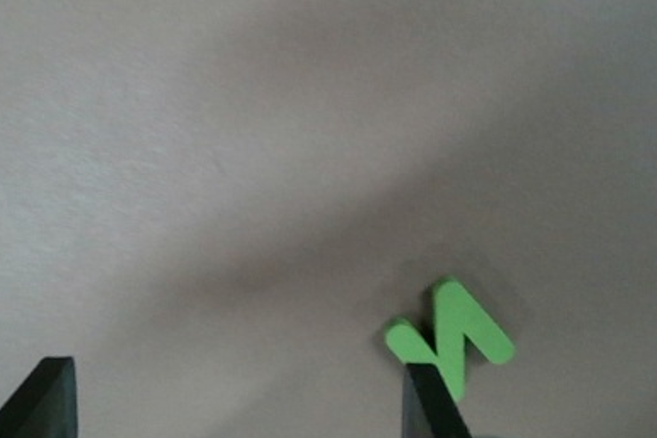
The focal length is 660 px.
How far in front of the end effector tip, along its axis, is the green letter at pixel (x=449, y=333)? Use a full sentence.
In the pointing direction, the distance still to close between the jaws and the green letter at pixel (x=449, y=333) is 1.6 in.

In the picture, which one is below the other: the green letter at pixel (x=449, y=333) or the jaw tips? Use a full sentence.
In the picture, the jaw tips are below the green letter at pixel (x=449, y=333).

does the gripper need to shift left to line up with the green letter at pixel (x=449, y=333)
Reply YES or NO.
NO.

